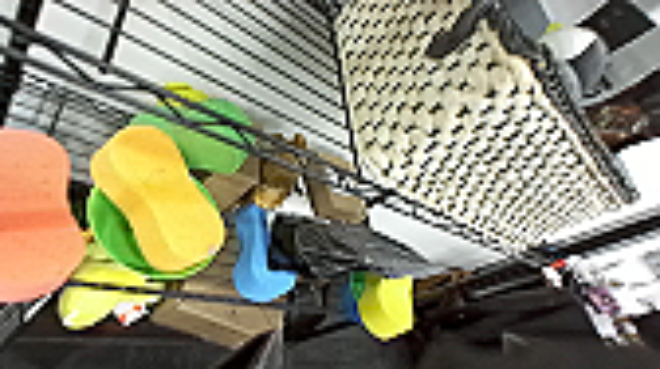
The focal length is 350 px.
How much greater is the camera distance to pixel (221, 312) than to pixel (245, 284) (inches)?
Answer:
about 8.3in
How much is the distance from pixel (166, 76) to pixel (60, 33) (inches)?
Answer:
about 6.8in
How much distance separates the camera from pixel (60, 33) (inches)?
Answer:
about 23.4in
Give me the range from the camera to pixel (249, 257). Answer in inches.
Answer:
about 26.9in
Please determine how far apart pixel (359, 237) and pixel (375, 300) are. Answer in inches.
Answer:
about 6.4in
